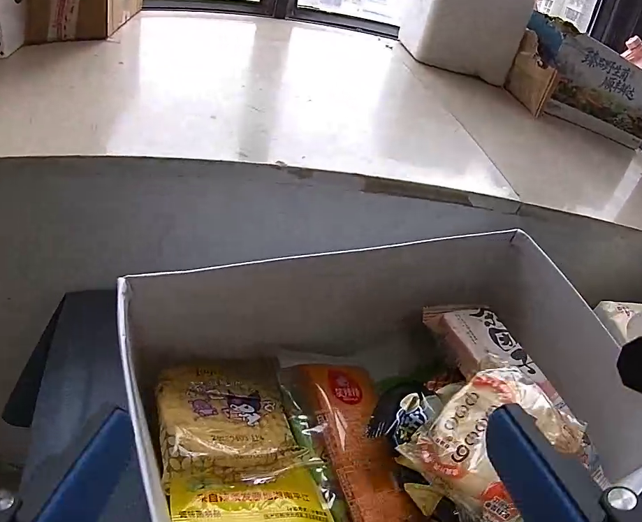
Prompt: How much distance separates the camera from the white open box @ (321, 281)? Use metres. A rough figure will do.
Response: 0.26

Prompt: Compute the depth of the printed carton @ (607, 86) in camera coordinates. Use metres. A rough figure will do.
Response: 0.57

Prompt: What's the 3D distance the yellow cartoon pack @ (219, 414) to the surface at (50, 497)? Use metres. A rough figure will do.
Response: 0.16

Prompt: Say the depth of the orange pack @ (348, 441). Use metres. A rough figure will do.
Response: 0.24

